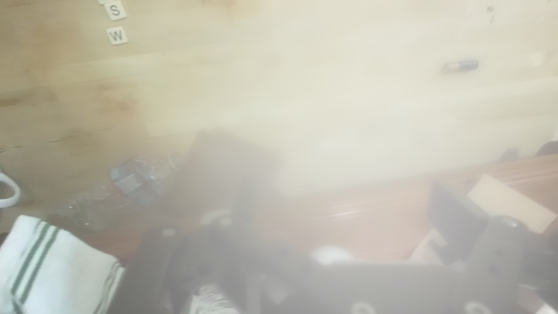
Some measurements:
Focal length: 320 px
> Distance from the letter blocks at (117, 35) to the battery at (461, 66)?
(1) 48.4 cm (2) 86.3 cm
(1) 48.4 cm
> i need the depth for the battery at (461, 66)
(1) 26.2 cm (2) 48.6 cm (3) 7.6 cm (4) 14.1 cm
(2) 48.6 cm
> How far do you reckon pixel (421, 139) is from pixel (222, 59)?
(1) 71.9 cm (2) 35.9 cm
(2) 35.9 cm
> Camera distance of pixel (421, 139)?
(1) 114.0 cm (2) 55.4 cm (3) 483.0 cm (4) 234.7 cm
(2) 55.4 cm
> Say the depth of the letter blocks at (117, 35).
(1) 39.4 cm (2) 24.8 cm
(1) 39.4 cm
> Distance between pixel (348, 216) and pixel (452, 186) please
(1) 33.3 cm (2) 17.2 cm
(1) 33.3 cm
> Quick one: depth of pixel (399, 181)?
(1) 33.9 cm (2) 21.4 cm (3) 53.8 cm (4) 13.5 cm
(3) 53.8 cm
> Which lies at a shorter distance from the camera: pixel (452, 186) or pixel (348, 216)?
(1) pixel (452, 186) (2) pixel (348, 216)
(1) pixel (452, 186)
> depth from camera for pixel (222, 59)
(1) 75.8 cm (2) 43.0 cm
(2) 43.0 cm
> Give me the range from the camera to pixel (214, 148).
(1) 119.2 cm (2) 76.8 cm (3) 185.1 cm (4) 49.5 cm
(4) 49.5 cm
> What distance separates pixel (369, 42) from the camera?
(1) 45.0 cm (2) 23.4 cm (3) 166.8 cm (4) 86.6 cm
(1) 45.0 cm
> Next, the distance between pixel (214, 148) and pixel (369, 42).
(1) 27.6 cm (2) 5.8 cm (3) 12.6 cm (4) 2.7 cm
(1) 27.6 cm
